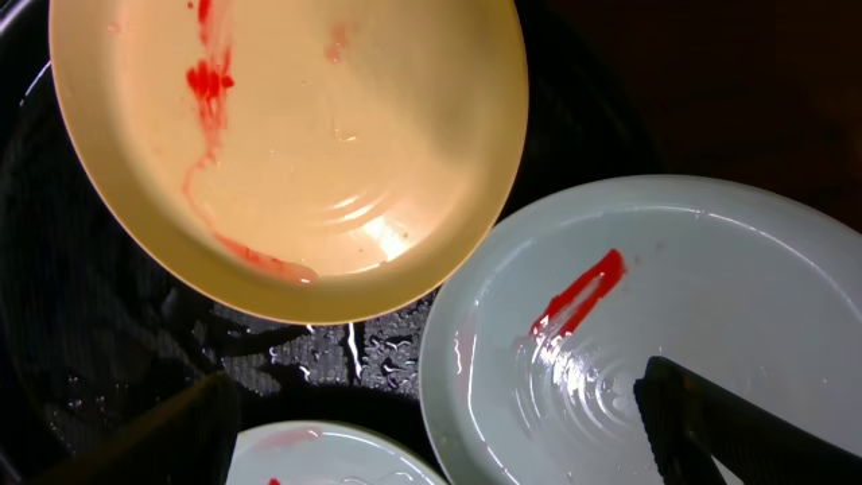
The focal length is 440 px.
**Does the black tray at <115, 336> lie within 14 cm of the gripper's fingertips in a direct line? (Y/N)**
N

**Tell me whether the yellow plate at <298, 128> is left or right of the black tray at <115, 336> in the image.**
Right

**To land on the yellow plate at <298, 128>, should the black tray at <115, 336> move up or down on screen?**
Up

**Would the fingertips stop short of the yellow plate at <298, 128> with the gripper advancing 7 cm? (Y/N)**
Y

